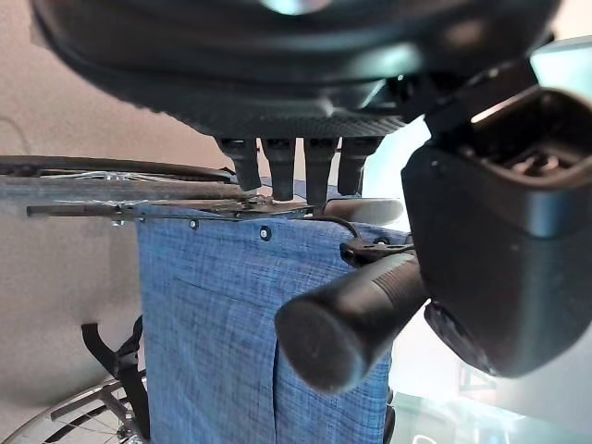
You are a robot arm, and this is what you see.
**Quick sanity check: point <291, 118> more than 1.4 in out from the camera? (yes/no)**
Yes

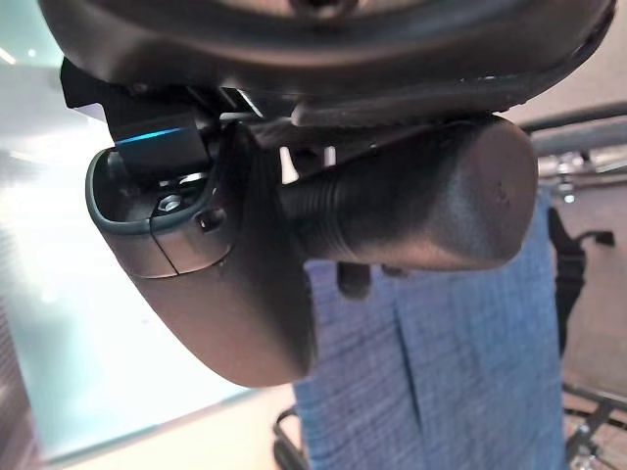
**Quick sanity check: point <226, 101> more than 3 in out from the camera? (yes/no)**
No

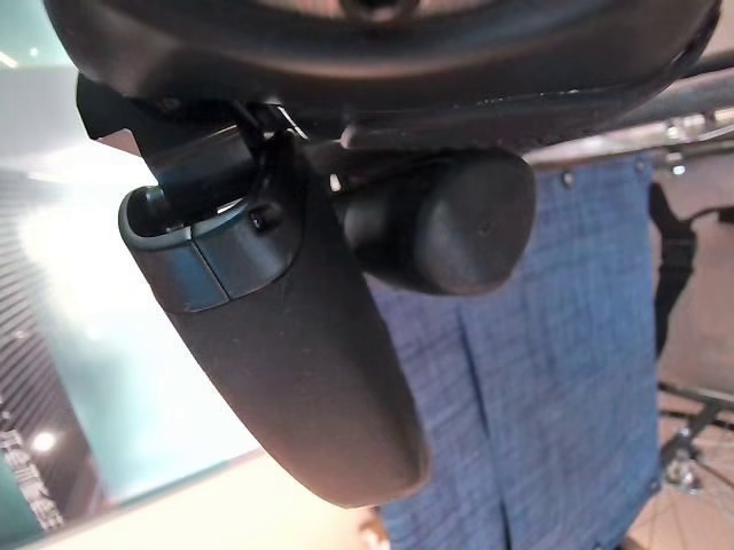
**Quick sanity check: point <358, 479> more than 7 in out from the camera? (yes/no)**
No

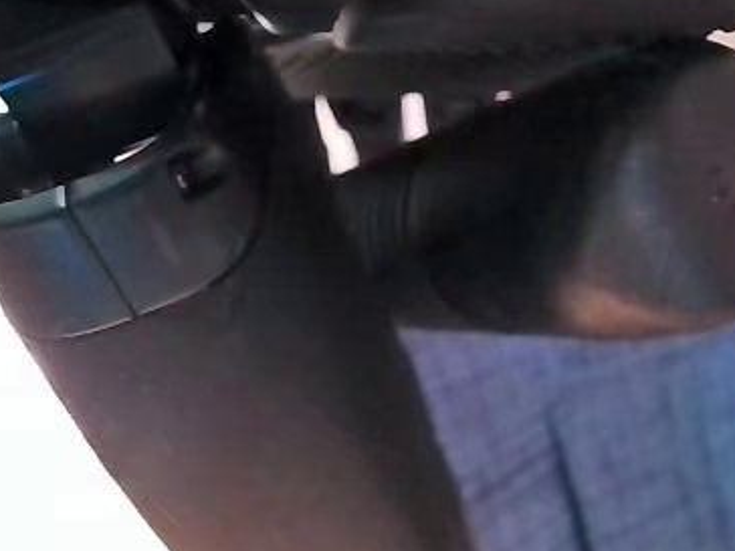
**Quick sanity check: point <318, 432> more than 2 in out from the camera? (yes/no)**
Yes

